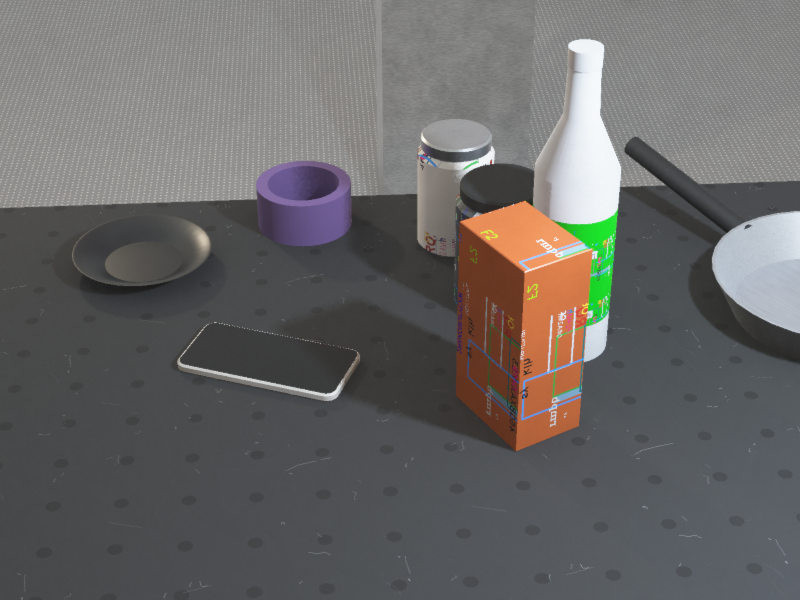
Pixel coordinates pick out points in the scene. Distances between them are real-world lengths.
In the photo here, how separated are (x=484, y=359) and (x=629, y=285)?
280mm

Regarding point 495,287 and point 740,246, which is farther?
point 740,246

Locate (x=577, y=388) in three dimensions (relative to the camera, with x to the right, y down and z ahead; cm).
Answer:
(15.3, 7.6, 130.1)

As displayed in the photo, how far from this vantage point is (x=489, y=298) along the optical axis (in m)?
1.26

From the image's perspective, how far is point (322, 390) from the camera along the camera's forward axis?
1.36 m

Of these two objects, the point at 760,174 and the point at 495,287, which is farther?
the point at 760,174

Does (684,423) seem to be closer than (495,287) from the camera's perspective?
No

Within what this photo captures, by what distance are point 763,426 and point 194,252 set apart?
1.965 feet

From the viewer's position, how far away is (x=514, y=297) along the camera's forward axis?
1.22 meters

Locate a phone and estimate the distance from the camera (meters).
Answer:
[270,361], 1.397 meters

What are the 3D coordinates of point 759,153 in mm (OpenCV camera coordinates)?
(801, -326, 3368)

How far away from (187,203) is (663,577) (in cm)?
73.4

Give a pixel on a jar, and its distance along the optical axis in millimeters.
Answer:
[443, 175], 1507 millimeters

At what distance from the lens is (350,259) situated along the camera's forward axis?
156.3cm

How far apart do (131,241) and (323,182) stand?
21.6 centimetres

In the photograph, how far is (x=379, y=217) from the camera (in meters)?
1.64

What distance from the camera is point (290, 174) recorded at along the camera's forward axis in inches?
64.35

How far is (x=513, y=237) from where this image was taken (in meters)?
1.24

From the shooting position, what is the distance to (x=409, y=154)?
304.2cm
